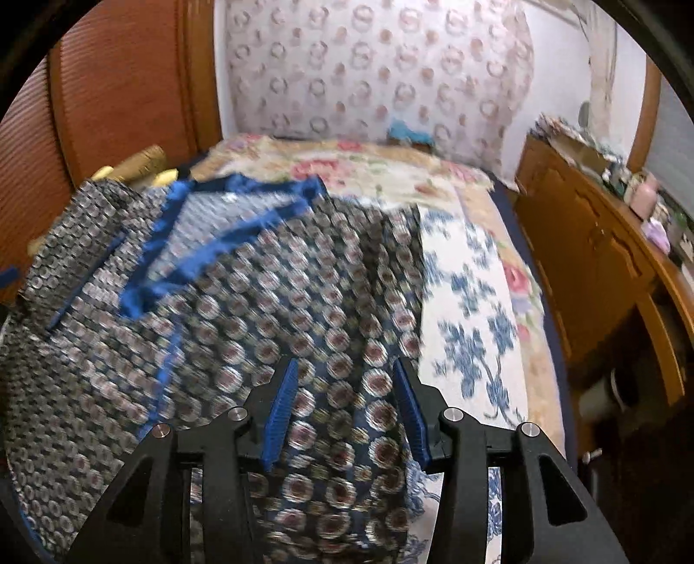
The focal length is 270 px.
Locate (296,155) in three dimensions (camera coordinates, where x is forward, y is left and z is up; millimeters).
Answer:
(1131, 230, 665)

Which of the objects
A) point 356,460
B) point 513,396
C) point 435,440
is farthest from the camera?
point 513,396

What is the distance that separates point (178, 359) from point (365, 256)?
0.602 ft

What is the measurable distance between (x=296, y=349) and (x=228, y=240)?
15.3cm

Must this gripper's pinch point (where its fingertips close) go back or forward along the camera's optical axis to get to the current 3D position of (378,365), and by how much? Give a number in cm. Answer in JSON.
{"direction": "forward", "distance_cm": 3.7}

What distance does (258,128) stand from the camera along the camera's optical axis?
1799 mm

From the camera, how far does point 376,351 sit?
0.568 feet

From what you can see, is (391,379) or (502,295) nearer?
(391,379)

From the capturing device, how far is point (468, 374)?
0.162 m

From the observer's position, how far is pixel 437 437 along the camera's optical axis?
0.071 metres

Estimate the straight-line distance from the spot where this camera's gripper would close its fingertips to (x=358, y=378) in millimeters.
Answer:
44

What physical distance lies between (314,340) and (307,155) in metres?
1.177

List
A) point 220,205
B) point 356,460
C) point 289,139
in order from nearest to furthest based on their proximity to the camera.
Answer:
point 356,460, point 220,205, point 289,139

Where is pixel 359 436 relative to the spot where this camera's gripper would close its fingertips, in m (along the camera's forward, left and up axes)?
(0.008, -0.007, -0.042)

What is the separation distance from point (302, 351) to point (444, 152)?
1978 mm

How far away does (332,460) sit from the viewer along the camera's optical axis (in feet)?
0.431

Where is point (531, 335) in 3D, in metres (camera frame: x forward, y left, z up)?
(0.514, -0.432, -0.090)

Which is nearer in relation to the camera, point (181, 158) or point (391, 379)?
point (391, 379)

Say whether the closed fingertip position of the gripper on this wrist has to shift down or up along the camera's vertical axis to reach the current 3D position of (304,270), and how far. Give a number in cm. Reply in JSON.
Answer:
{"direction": "up", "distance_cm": 6.0}

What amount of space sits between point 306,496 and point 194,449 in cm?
8.9

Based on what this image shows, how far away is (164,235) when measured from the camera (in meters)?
0.269

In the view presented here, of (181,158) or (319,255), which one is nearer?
(319,255)

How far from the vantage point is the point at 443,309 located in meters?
0.197

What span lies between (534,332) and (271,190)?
61.9 cm

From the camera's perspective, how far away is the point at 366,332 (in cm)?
19.2

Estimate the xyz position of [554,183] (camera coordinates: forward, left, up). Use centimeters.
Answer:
(112.3, -122.6, 66.6)

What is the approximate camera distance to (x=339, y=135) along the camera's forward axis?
175.8 cm
